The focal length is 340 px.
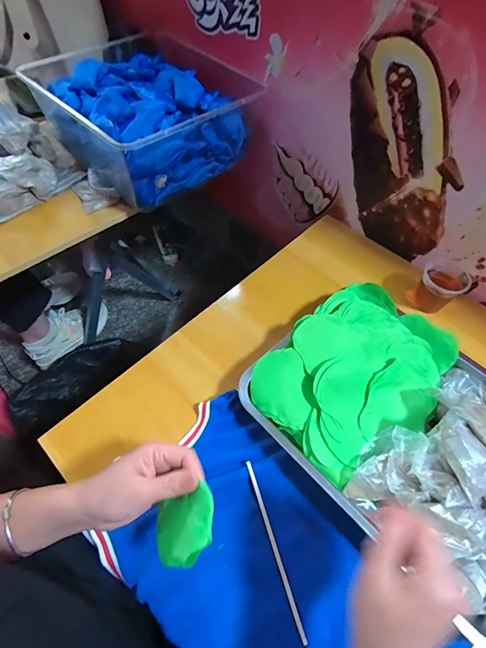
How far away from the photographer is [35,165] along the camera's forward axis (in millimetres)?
618

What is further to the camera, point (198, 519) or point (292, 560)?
point (292, 560)

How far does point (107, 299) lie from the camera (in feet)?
3.903

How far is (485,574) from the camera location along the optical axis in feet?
1.126

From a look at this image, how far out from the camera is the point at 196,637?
0.332 metres

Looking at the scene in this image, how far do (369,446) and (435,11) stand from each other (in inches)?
21.01

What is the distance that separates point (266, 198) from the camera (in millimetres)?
1192

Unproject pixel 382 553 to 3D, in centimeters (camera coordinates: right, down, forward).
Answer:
(10.0, 16.4, 24.3)

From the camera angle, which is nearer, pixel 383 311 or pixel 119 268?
pixel 383 311

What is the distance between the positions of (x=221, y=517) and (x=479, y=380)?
0.374m

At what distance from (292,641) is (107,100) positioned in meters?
0.767

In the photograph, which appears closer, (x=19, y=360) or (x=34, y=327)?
(x=34, y=327)

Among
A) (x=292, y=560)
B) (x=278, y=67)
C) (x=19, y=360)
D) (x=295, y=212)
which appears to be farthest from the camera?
(x=19, y=360)

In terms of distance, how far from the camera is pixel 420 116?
48.0 centimetres

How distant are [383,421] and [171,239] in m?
1.037

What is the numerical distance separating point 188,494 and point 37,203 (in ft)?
1.899

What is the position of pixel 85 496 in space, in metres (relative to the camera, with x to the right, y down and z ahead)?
(-0.139, 0.153, 0.301)

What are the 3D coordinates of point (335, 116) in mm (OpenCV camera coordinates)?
(155, -347, 568)

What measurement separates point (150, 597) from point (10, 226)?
1.952ft

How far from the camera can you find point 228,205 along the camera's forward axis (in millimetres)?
1219

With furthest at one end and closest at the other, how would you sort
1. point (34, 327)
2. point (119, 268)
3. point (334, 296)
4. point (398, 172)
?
1. point (119, 268)
2. point (34, 327)
3. point (398, 172)
4. point (334, 296)

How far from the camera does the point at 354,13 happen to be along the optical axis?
480 mm

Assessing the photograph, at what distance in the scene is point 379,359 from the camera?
0.439 m
